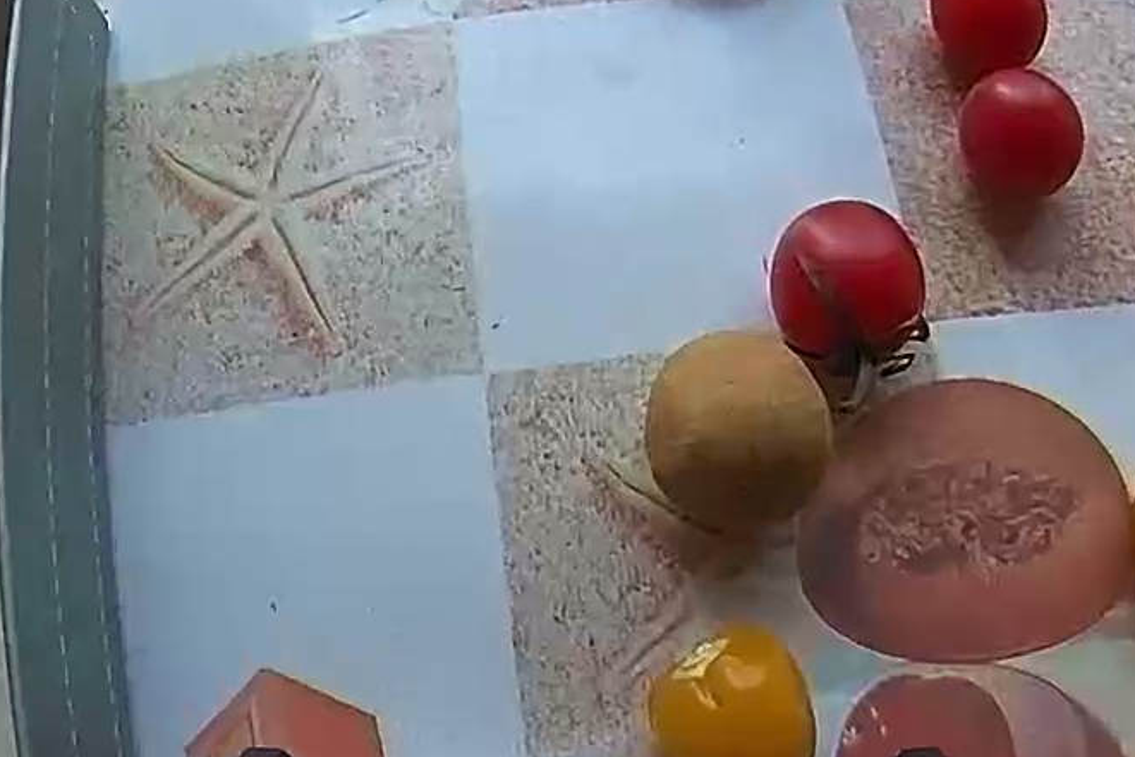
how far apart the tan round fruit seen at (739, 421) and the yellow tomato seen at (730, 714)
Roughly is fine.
4cm.
